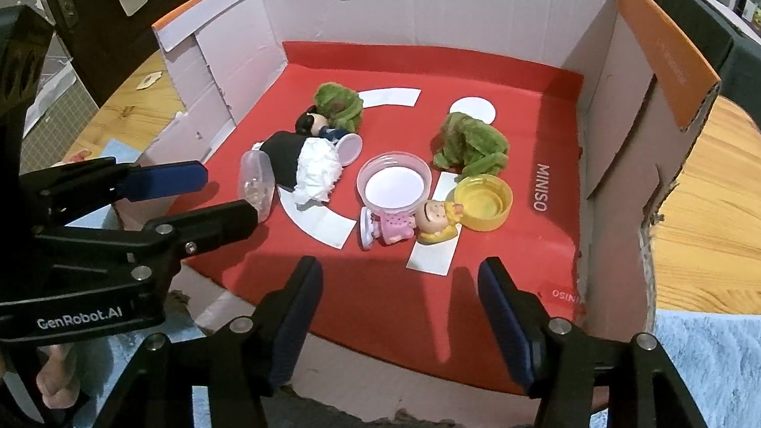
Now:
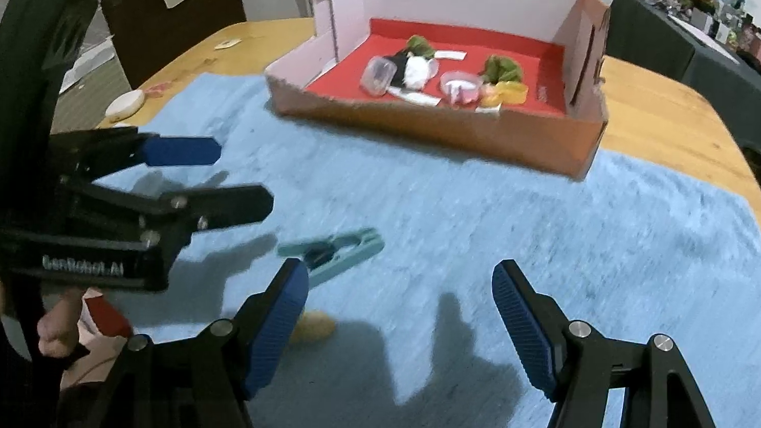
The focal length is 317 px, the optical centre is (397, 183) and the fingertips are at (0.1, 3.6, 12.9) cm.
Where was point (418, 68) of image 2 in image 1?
[314, 169]
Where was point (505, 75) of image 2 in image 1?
[476, 163]
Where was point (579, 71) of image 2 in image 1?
[613, 149]
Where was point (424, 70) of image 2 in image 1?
[324, 171]
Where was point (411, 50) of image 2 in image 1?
[320, 113]
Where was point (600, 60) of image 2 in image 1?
[667, 182]
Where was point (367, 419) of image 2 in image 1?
out of view
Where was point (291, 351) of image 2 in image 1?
out of view
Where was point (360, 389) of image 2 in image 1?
out of view
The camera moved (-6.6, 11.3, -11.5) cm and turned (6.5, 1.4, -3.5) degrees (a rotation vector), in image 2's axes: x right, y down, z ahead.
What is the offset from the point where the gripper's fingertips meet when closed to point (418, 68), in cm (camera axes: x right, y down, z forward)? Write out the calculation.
Same point in image 1: (314, 169)
Lens distortion: small
Without the rotation = (314, 169) rotated by (-6.5, -1.4, 3.5) degrees = (306, 200)
Disparity in y = 200 − 68 = 132 px
Pixels from centre = 200 − 183 = 17 px
Depth = (focal length × move down − pixels from centre × move ahead) / disparity = (317 × 11.3 − 17 × (-11.5)) / 132 = (3582.1 − (-195.5)) / 132 = 3777.6 / 132 = 28.6 cm
Right of the camera ≈ 1.9 cm
Down from the camera ≈ -10.8 cm
Offset = (right, down, depth) − fingertips = (1.9, -10.8, 28.6) − (0.1, 3.6, 12.9) = (1.8, -14.4, 15.7) cm
Would the fingertips close on that exact spot? no
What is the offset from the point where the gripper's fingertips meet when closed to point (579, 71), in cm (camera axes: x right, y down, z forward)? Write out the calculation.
Same point in image 1: (613, 149)
Lens distortion: too large to triangulate
Depth ≈ 25.7 cm
Right of the camera ≈ 17.7 cm
Down from the camera ≈ -10.8 cm
Offset = (right, down, depth) − fingertips = (17.7, -10.8, 25.7) − (0.1, 3.6, 12.9) = (17.6, -14.4, 12.8) cm
Would the fingertips close on that exact spot? no
